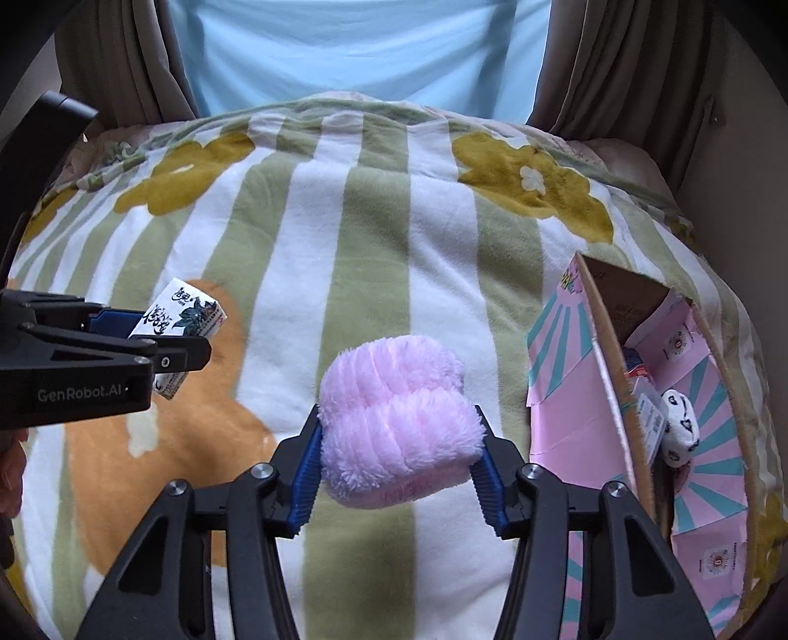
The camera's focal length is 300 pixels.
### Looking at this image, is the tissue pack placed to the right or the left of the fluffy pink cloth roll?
left

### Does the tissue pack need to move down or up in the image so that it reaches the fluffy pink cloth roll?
down

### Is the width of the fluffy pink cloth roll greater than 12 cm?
no

